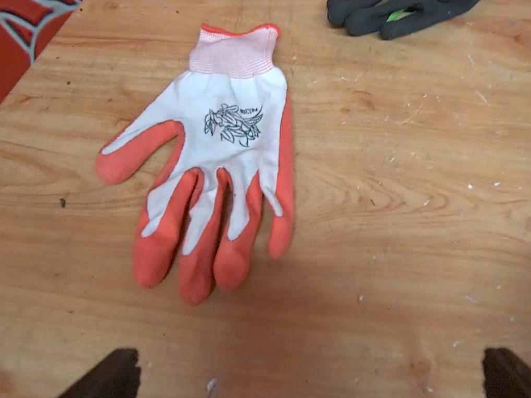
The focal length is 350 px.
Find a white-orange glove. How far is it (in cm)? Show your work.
Position in the image: (222, 107)
Edges: (97, 169), (293, 160)
Size in pixels = sqrt((293 - 97)^2 + (169 - 160)^2) = 196 px
Real size: about 12.9 cm
Depth = focal length * real size / size in pixels = 350 * 12.9 / 196 = 23.0 cm
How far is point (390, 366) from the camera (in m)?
0.177
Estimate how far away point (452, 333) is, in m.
0.185
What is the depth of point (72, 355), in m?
0.180
